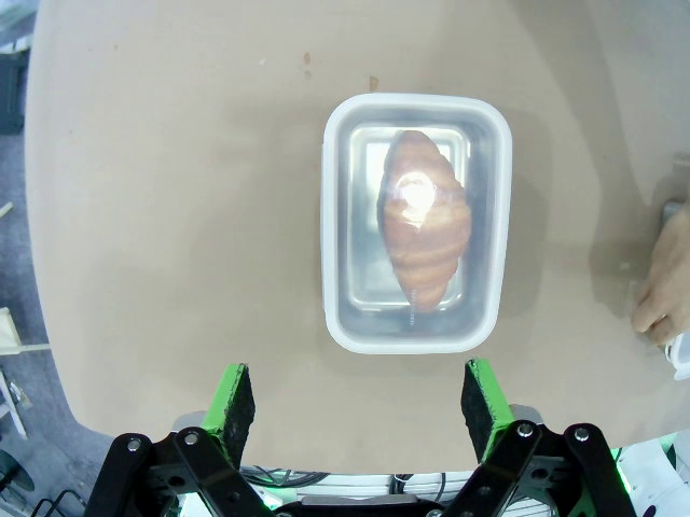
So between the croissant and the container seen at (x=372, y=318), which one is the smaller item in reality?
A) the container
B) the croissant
B) the croissant
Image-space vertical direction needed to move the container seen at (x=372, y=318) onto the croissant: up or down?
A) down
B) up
B) up
